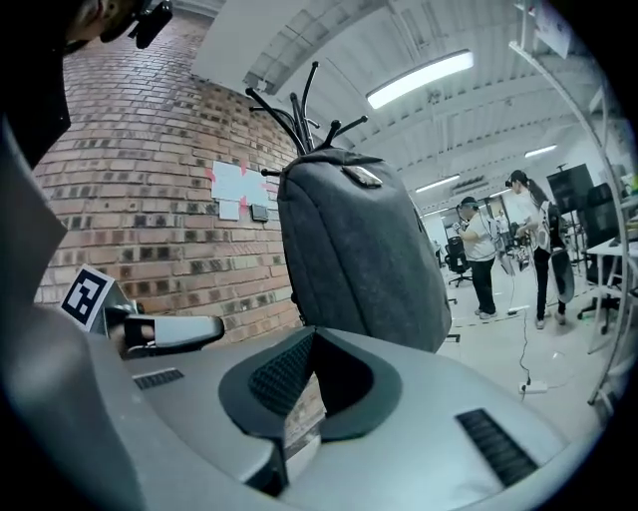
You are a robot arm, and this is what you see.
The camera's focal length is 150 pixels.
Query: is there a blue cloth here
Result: No
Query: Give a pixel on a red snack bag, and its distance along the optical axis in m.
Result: Can't see any red snack bag
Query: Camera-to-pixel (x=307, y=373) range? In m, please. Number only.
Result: 0.093
